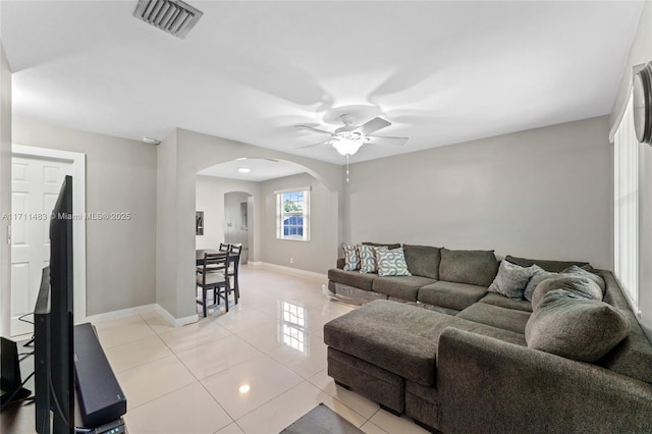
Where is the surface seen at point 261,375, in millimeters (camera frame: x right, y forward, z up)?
(-570, 2361, -1396)

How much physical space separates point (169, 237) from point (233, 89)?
2.22 meters

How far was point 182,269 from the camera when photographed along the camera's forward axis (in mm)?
3420

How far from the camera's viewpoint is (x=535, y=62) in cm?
202

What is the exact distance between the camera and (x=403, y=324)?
89.0 inches

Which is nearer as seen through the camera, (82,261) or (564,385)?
(564,385)

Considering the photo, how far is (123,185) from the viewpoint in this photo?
377cm

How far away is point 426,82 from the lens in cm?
228

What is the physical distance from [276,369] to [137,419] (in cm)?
105

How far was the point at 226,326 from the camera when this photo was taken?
341 cm

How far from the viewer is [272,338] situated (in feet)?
10.1

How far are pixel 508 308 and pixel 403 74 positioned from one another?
2.50 m

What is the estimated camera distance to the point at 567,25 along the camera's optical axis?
1659 millimetres

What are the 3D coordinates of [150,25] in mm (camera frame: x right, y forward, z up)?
(-1073, 1637, 1167)

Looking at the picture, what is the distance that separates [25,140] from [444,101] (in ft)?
15.3

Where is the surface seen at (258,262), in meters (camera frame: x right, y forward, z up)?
(-1.94, 7.68, -1.30)

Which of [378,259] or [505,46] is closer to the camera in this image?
[505,46]

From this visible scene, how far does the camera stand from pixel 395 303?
275cm

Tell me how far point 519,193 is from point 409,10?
3029mm

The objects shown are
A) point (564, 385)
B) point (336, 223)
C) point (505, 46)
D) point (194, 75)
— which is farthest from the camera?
point (336, 223)

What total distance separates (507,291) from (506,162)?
1.76 m

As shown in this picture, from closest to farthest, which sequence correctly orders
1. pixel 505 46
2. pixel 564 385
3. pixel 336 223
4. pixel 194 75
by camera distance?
pixel 564 385
pixel 505 46
pixel 194 75
pixel 336 223

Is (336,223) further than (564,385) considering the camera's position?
Yes
